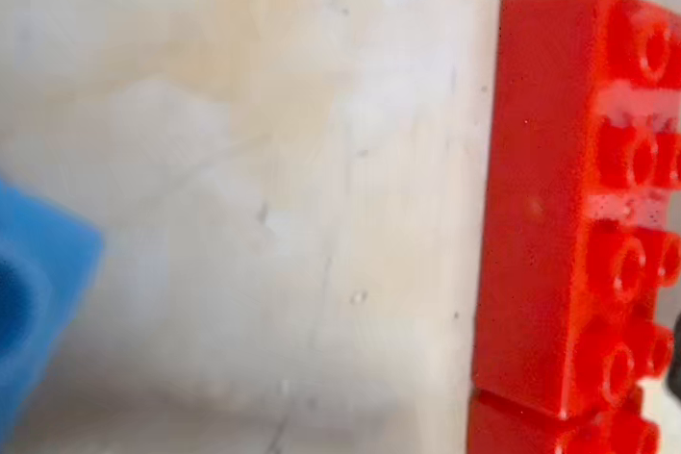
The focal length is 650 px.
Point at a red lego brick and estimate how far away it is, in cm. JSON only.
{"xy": [603, 63], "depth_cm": 9.5}
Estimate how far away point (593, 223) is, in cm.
9.9
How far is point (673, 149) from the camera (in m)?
0.11
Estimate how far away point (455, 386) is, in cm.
11.1
